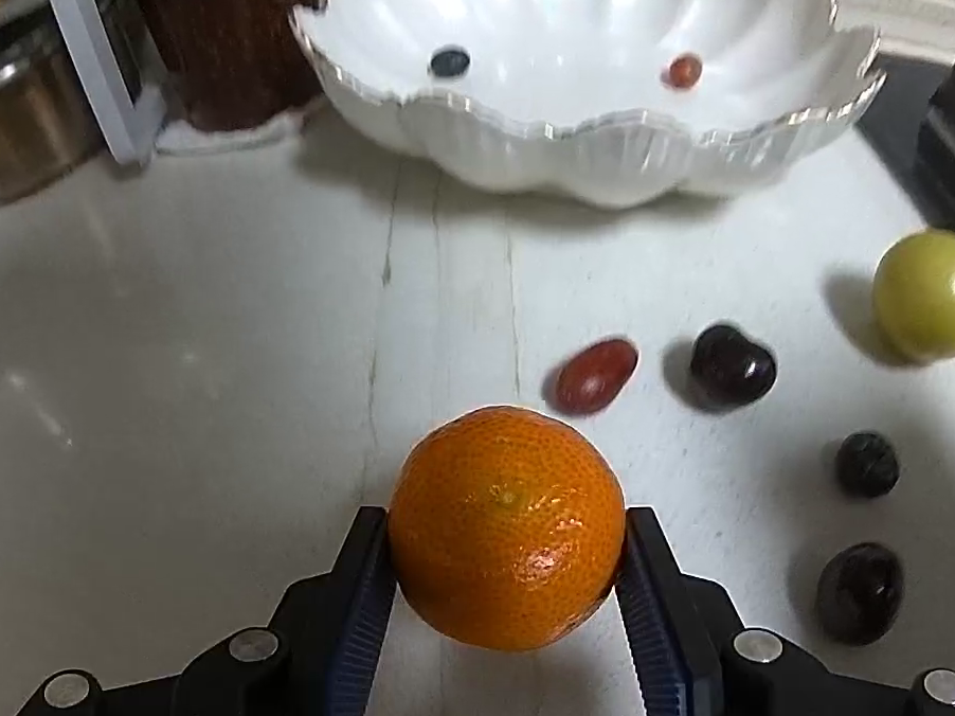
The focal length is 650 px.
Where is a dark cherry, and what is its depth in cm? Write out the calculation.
Location: (732, 367)
Opposite edges: (710, 400), (750, 337)
Size in pixels = √((750 - 710)² + (400 - 337)²) = 75 px
Actual size ≈ 2.3 cm
Distance from the camera = focal length · actual size / size in pixels = 650 · 2.3 / 75 = 19.9 cm
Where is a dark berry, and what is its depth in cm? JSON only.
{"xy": [449, 63], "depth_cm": 32.9}
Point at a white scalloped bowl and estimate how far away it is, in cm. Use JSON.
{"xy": [618, 158], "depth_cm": 20.5}
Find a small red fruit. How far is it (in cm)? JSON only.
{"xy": [684, 70], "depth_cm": 31.5}
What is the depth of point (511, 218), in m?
0.271
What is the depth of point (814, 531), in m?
0.177
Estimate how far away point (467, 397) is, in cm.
21.4
